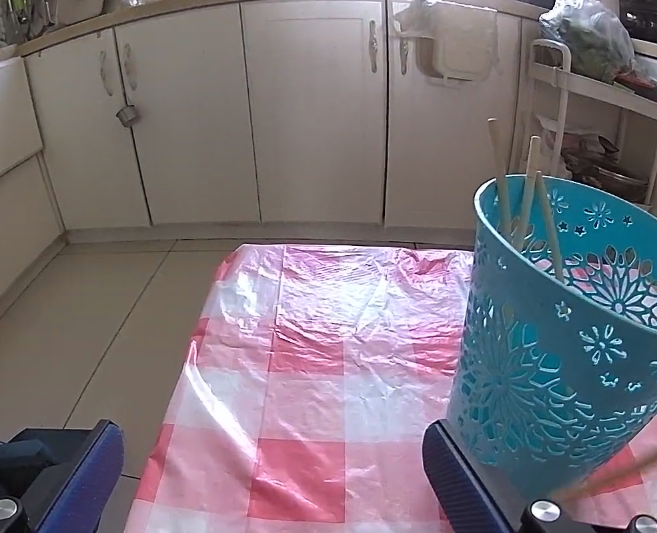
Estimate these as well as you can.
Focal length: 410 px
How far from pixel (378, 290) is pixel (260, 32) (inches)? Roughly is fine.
34 in.
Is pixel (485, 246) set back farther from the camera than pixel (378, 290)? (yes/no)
No.
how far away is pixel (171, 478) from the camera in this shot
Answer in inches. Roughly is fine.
8 in.
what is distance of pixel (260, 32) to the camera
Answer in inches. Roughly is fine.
37 in.
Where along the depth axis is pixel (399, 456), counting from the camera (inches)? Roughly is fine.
9 in.
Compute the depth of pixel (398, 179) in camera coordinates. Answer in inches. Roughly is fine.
45 in.
